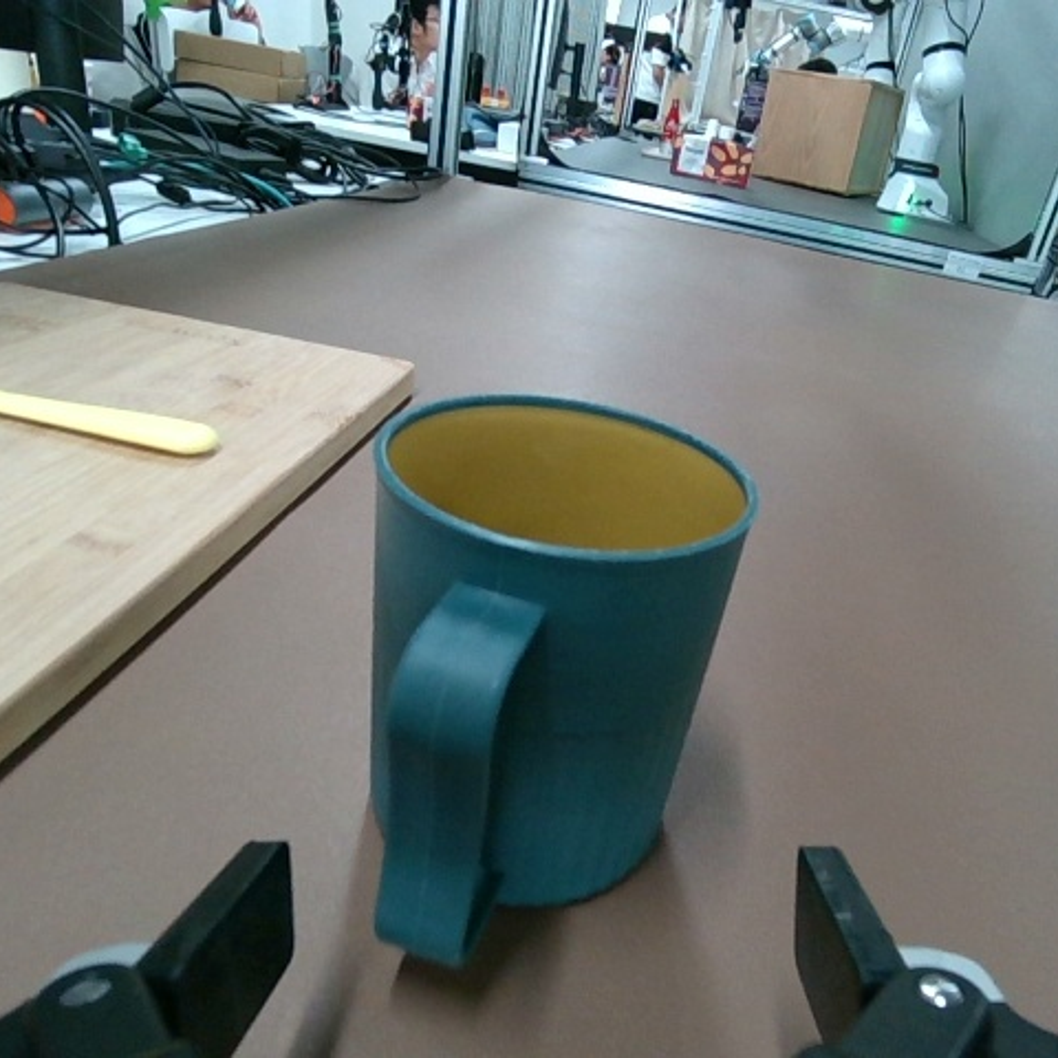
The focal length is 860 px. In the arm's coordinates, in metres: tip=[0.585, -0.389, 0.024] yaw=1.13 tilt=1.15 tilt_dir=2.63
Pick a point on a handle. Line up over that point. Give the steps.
Handle: pixel (459, 660)
Going straight down, the gripper lands at: (530, 960)
Offset right in the image ≈ -0.020 m
Offset up in the image ≈ -0.002 m
Image right, in the arm's axes = (cos(yaw), sin(yaw)) = (cos(1.13), sin(1.13)) = (0.427, 0.904)
Image up, in the arm's axes = (-sin(yaw), cos(yaw)) = (-0.904, 0.427)
Move = offset right × image right + offset up × image up = -0.020 × (0.427, 0.904) + (-0.002) × (-0.904, 0.427) = (-0.007, -0.019) m
New position = tip + move = (0.585, -0.389) + (-0.007, -0.019) = (0.578, -0.408) m
Length of the move = √((-0.007)² + (-0.019)²) = 0.02025 m
Lined up before the move (within 0.02 m)? 0.02025 ≥ 0.02, so no
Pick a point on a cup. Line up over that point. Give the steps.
Cup: pixel (558, 792)
Going straight down, the gripper lands at: (530, 960)
Offset right in the image ≈ 0.001 m
Offset up in the image ≈ 0.012 m
Image right, in the arm's axes = (cos(yaw), sin(yaw)) = (cos(1.13), sin(1.13)) = (0.427, 0.904)
Image up, in the arm's axes = (-sin(yaw), cos(yaw)) = (-0.904, 0.427)
Move = offset right × image right + offset up × image up = 0.001 × (0.427, 0.904) + 0.012 × (-0.904, 0.427) = (-0.010, 0.006) m
New position = tip + move = (0.585, -0.389) + (-0.010, 0.006) = (0.575, -0.383) m
Length of the move = √((-0.010)² + 0.006²) = 0.012 m
Lined up before the move (within 0.02 m)? 0.012 < 0.02, so yes
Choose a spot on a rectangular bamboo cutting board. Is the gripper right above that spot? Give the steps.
Rectangular bamboo cutting board: pixel (45, 541)
Going straight down, the gripper lands at: (530, 960)
Offset right in the image ≈ -0.159 m
Offset up in the image ≈ 0.115 m
Image right, in the arm's axes = (cos(yaw), sin(yaw)) = (cos(1.13), sin(1.13)) = (0.427, 0.904)
Image up, in the arm's axes = (-sin(yaw), cos(yaw)) = (-0.904, 0.427)
Move = offset right × image right + offset up × image up = -0.159 × (0.427, 0.904) + 0.115 × (-0.904, 0.427) = (-0.172, -0.095) m
New position = tip + move = (0.585, -0.389) + (-0.172, -0.095) = (0.413, -0.484) m
Length of the move = √((-0.172)² + (-0.095)²) = 0.196 m
Lined up (within 0.02 m)? 0.196 ≥ 0.02, so no
